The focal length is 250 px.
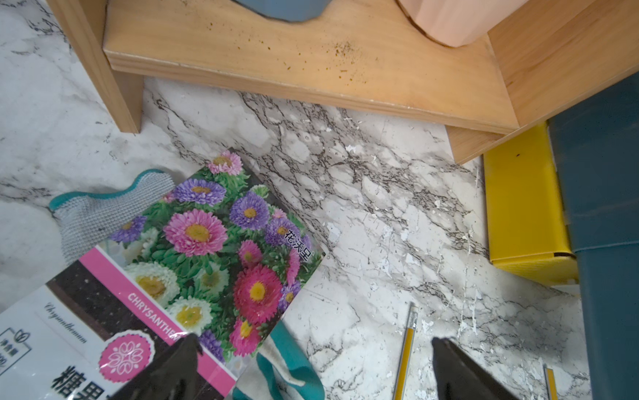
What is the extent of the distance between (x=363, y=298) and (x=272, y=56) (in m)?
0.189

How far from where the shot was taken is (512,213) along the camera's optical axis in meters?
0.278

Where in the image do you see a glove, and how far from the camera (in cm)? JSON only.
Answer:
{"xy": [103, 210], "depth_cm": 14.3}

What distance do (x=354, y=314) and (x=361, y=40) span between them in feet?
0.687

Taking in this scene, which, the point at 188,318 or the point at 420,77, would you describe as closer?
the point at 188,318

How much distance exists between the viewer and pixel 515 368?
0.256 metres

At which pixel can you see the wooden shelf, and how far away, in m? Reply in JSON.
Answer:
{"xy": [301, 54], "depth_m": 0.172}

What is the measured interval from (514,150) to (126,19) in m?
0.372

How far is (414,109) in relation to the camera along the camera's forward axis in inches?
8.01

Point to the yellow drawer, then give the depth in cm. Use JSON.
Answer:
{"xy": [524, 210], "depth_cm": 26.7}

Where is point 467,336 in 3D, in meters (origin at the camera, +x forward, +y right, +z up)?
(0.245, 0.148, -0.129)

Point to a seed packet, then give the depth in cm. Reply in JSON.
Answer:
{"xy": [186, 252], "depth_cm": 15.4}

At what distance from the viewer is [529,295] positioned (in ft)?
0.978

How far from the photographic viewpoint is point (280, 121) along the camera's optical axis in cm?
23.8

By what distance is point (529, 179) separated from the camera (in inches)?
10.69

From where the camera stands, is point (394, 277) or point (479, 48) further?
point (479, 48)

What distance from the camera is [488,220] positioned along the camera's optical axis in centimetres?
30.2

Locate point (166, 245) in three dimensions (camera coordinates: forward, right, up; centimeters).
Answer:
(15.0, -9.6, -2.7)

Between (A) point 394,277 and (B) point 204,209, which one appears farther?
(A) point 394,277

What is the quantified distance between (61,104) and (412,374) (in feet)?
1.101

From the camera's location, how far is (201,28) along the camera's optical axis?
0.148 metres
